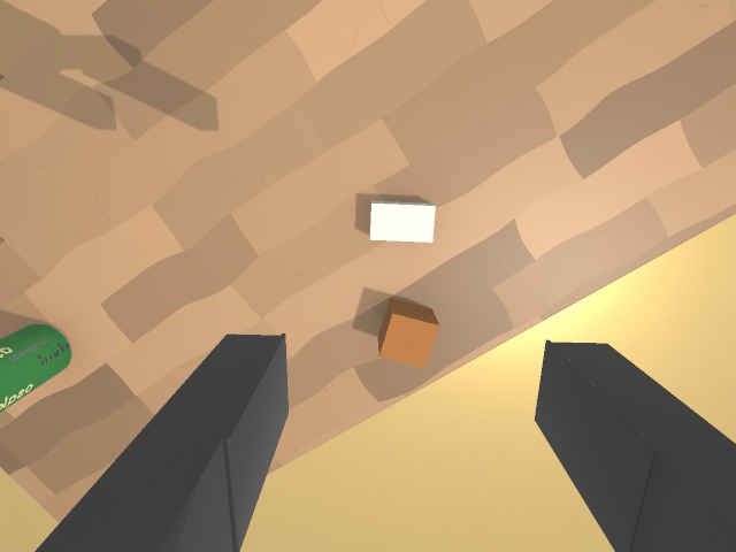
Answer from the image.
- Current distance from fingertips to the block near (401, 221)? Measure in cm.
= 25
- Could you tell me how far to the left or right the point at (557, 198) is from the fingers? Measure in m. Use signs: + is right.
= +0.15
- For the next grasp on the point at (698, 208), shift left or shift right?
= right
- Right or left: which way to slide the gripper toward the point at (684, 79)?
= right
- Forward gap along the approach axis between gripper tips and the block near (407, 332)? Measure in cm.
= 23
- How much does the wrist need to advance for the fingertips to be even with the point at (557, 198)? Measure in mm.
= 280
